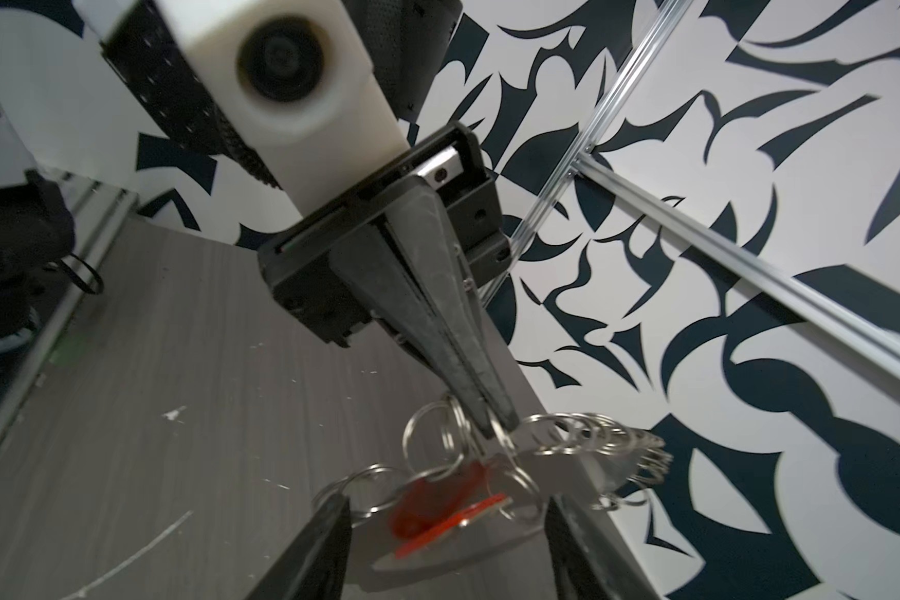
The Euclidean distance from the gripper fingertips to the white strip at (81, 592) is 31.4 centimetres.
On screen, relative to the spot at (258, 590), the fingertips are higher.
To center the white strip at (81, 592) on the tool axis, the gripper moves 25.0 centimetres to the left and 17.7 centimetres down.
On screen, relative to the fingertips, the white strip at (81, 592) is lower.
